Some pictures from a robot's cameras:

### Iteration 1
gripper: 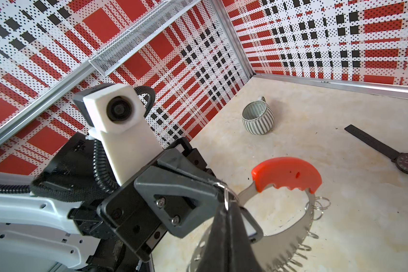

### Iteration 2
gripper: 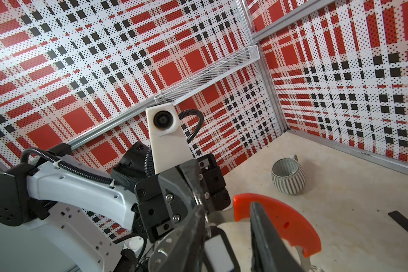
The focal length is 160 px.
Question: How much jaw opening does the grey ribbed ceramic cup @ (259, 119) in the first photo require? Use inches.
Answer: Approx. 3.8 inches

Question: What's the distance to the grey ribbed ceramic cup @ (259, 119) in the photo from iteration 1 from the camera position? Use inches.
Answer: Approx. 19.1 inches

